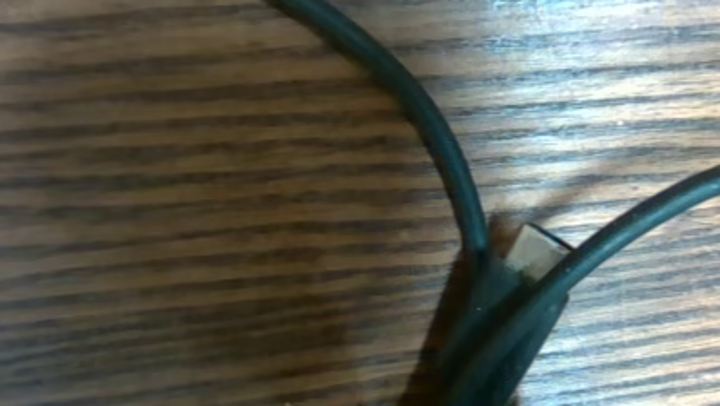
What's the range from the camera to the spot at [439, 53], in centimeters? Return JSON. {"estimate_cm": 7.9}
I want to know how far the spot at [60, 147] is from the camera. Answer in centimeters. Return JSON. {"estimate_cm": 8.4}
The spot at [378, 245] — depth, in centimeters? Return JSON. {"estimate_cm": 8.6}
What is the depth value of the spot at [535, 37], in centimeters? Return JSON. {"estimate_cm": 7.9}
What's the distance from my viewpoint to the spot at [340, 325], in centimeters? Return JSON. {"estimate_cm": 9.0}
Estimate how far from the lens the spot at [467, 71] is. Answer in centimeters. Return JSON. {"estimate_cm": 8.0}
